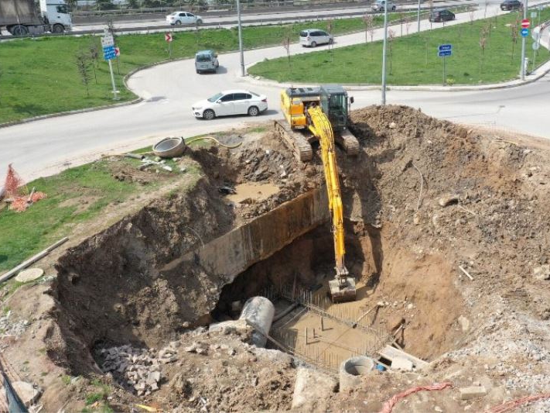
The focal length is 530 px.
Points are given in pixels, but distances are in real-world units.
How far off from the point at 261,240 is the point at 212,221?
6.96 feet

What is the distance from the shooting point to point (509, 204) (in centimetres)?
1729

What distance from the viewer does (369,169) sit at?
66.1 feet

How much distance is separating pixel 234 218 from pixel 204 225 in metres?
1.30

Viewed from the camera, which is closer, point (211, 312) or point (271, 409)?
point (271, 409)

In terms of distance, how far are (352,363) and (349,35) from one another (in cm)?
4790

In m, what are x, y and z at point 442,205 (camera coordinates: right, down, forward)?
(5.79, -0.03, 18.39)

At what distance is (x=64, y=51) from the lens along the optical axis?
4381 cm

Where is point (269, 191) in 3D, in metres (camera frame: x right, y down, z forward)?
(-0.20, -0.57, 19.77)

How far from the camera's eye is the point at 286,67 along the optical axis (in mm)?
41712

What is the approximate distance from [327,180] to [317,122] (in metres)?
2.41

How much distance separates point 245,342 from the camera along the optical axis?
1501cm

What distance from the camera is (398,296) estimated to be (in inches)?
706

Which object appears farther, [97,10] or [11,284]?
[97,10]

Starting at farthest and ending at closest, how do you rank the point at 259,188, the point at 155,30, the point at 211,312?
the point at 155,30, the point at 259,188, the point at 211,312

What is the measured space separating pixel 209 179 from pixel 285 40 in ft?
101

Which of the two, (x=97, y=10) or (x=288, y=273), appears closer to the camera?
(x=288, y=273)

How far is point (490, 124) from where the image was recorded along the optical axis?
25297 mm

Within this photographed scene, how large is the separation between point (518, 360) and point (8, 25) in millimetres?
50398

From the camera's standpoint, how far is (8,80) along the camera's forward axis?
34.6 m

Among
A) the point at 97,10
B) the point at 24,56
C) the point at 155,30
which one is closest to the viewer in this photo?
the point at 24,56

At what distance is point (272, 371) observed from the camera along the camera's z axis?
512 inches

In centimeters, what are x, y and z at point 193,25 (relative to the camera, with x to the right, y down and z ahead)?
(-863, -1896, 5638)
